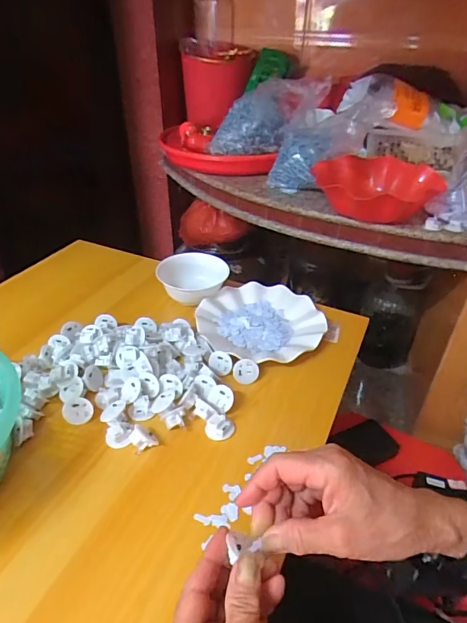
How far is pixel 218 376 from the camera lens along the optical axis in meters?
0.548

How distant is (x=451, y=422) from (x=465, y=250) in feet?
1.321

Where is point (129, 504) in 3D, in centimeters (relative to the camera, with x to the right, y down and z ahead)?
(-10.2, 18.9, 40.8)

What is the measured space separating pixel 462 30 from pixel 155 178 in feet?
2.713

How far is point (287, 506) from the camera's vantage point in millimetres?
330

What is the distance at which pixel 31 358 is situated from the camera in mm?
545

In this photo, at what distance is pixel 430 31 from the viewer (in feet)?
2.994

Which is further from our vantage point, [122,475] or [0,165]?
[0,165]

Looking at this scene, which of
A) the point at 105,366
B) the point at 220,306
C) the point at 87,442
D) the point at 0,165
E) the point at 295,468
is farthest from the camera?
the point at 0,165

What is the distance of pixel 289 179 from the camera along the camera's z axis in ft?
2.775

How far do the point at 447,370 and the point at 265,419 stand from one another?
19.69 inches

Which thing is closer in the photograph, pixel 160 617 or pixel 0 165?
pixel 160 617

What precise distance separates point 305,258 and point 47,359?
2.982ft

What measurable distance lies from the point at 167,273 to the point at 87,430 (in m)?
0.293

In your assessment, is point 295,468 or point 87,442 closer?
point 295,468

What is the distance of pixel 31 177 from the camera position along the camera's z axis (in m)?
1.097

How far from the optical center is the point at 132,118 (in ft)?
3.472

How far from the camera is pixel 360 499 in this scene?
0.281m

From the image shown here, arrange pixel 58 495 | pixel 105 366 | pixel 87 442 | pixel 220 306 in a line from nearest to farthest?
pixel 58 495 → pixel 87 442 → pixel 105 366 → pixel 220 306

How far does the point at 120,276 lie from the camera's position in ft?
2.448

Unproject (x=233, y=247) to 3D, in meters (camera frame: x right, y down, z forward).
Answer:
(-0.001, -0.184, 1.198)

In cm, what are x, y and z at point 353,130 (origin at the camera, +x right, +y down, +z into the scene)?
(21.3, -32.0, 73.6)

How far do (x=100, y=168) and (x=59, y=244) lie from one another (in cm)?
28.4
